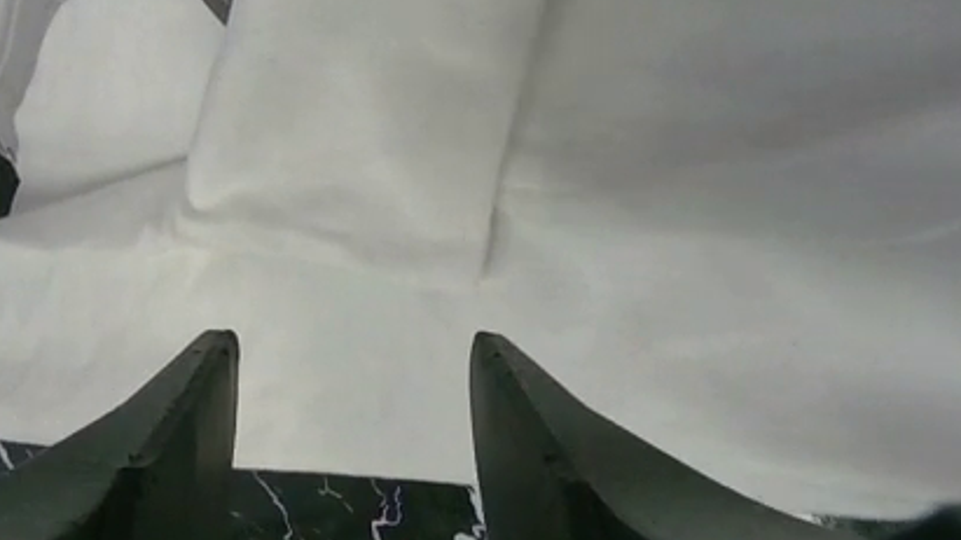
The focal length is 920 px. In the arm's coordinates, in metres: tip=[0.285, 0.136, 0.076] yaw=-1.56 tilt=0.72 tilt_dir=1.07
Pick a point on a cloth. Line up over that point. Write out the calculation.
Cloth: pixel (751, 148)
Going straight down, the gripper lands at: (531, 205)
Gap right in the image ≈ 0.039 m
Gap up in the image ≈ 0.025 m
Image right, in the arm's axes = (cos(yaw), sin(yaw)) = (cos(-1.56), sin(-1.56)) = (0.011, -1.000)
Image up, in the arm's axes = (-sin(yaw), cos(yaw)) = (1.000, 0.011)
Move = gap right * image right + gap up * image up = 0.039 * (0.011, -1.000) + 0.025 * (1.000, 0.011) = (0.025, -0.039) m
New position = tip + move = (0.285, 0.136) + (0.025, -0.039) = (0.310, 0.097) m
Length of the move = sqrt(0.025^2 + (-0.039)^2) = 0.046 m
Lined up before the move (within 0.02 m)? 0.046 >= 0.02, so no
